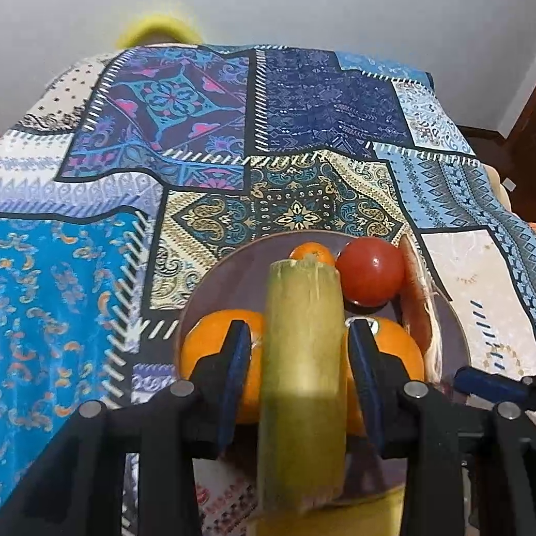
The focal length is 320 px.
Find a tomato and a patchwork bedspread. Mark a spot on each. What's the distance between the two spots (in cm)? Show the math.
Tomato: pixel (371, 265), depth ≈ 20.4 cm
Patchwork bedspread: pixel (70, 240), depth ≈ 20.5 cm
Difference across the image ≈ 23.2 cm
Depth difference = 20.5 - 20.4 = 0.1 cm
Distance = √(difference across the image² + depth difference²) = √(23.2² + 0.1²) = 23.2 cm
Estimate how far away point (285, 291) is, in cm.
13.6
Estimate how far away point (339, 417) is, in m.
0.11
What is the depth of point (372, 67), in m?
0.44
